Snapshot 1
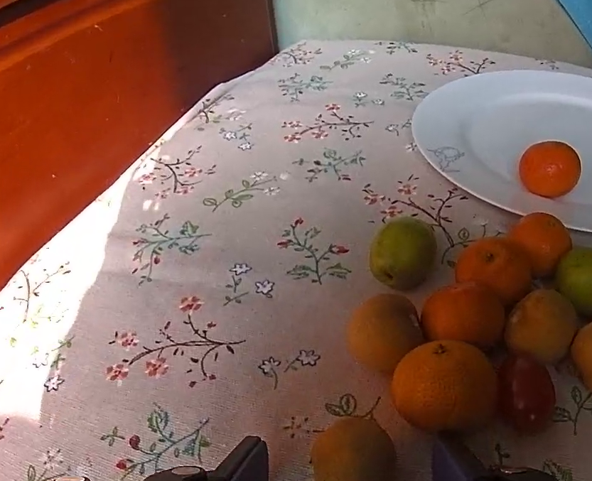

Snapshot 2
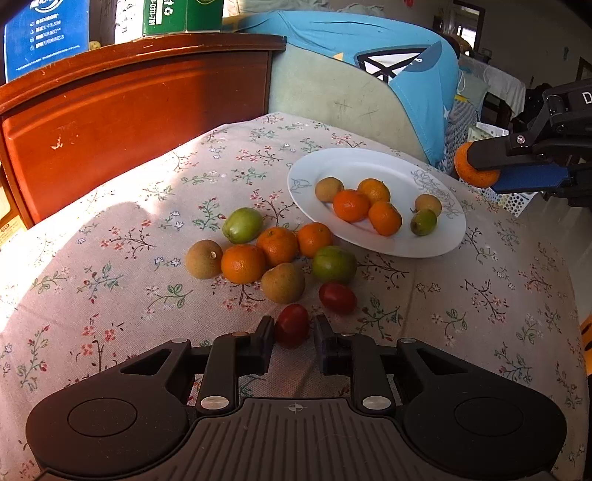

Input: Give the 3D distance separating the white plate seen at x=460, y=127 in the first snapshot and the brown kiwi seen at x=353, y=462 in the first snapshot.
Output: about 24.1 centimeters
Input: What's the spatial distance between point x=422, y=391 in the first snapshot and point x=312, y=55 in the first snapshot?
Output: about 38.6 centimeters
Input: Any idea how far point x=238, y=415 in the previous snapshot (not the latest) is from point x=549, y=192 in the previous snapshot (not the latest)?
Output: about 18.4 centimeters
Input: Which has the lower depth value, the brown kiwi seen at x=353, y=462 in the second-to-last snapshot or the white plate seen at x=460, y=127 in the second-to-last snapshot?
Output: the brown kiwi
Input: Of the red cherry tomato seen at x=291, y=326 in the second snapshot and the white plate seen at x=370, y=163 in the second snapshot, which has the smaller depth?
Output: the red cherry tomato
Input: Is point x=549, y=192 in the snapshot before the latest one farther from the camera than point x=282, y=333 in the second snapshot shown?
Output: yes
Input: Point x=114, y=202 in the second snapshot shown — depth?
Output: about 25.2 centimeters
